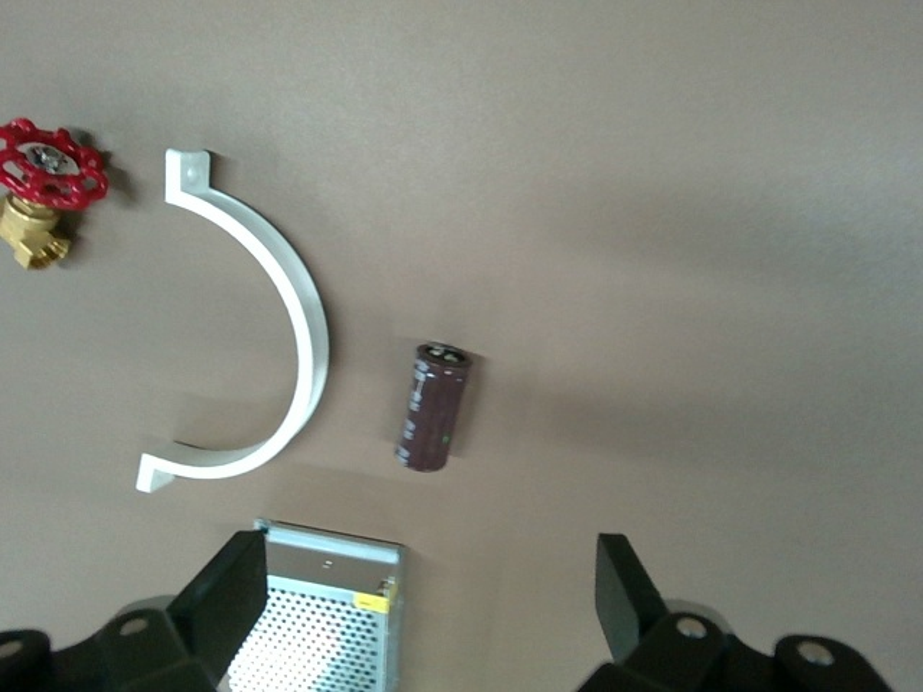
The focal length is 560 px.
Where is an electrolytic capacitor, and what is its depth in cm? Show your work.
Position in the image: (433, 407)
Edge pixels: (419, 470), (446, 344)
Size in the image = √((446 − 419)² + (470 − 344)²) = 129 px
Actual size ≈ 6.6 cm
Depth = focal length × actual size / size in the image = 560 × 6.6 / 129 = 28.7 cm
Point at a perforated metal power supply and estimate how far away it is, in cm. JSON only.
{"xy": [319, 622], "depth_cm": 31.9}
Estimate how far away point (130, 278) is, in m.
0.314
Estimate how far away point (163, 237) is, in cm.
30.3
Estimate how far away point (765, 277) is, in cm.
26.2
